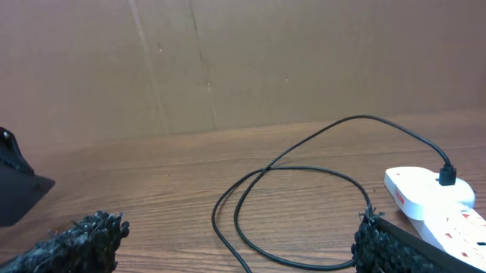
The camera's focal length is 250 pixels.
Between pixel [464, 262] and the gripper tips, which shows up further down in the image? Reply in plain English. Pixel [464, 262] is further down in the image.
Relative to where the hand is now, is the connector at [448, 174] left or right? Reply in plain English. To reach the connector at [448, 174], the hand has to go right.
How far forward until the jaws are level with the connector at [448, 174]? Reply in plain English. Along the tool axis, the connector at [448, 174] sits beyond the tool tip by 0.153m.
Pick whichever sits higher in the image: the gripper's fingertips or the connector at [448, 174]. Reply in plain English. The connector at [448, 174] is higher in the image.
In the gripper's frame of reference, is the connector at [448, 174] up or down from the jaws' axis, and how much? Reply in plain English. For the arm to point straight at the connector at [448, 174], its up/down shift in the gripper's frame is 0.077m down.
